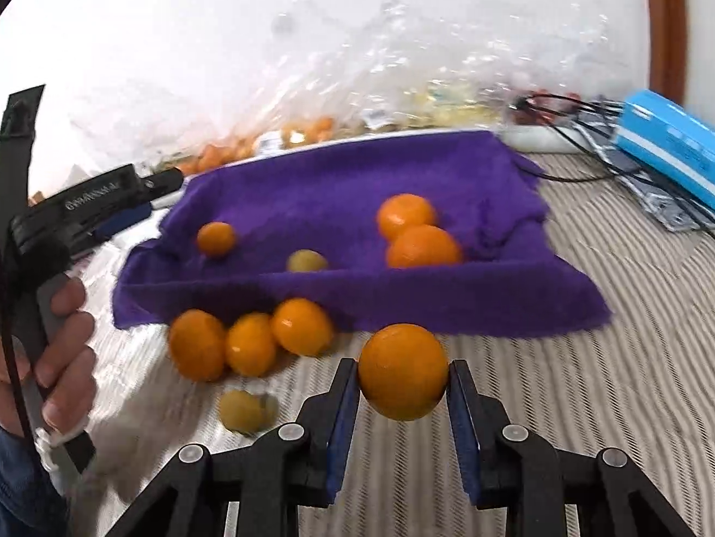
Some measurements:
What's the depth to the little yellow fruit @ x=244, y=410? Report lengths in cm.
15.2 centimeters.
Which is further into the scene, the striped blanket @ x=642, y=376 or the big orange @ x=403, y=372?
The striped blanket.
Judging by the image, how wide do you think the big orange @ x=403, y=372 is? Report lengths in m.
0.029 meters.
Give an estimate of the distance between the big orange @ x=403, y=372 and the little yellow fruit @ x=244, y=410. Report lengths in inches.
4.1 inches.
